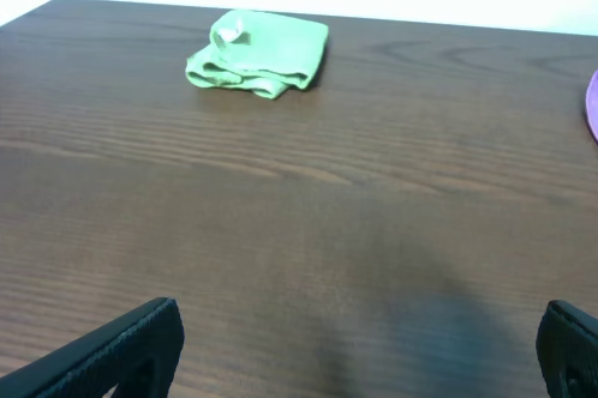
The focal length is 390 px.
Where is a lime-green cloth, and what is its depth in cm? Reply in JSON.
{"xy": [262, 54], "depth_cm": 42.6}
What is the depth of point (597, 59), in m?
0.504
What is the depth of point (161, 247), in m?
0.274
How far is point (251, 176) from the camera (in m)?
0.328
